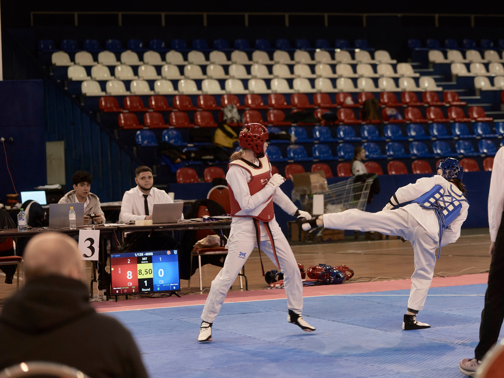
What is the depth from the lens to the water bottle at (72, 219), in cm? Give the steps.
Edge pixels: (71, 206), (73, 229)
Real size parallel to the image plane ≈ 21.6 cm
Size in the image = sqrt((73 - 71)^2 + (229 - 206)^2) = 23 px
Focal length ≈ 1620 px
Depth = focal length * real size / size in the image = 1620 * 21.6 / 23 = 1521.4 cm
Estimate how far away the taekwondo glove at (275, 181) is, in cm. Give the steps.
Edge pixels: (281, 175), (272, 186)
Real size parallel to the image plane ≈ 10.9 cm
Size in the image = sqrt((281 - 272)^2 + (186 - 175)^2) = 14 px
Depth = focal length * real size / size in the image = 1620 * 10.9 / 14 = 1261.3 cm
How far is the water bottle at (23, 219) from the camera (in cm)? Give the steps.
Edge pixels: (21, 208), (23, 231)
Real size parallel to the image plane ≈ 22.6 cm
Size in the image = sqrt((23 - 21)^2 + (231 - 208)^2) = 23 px
Depth = focal length * real size / size in the image = 1620 * 22.6 / 23 = 1591.8 cm
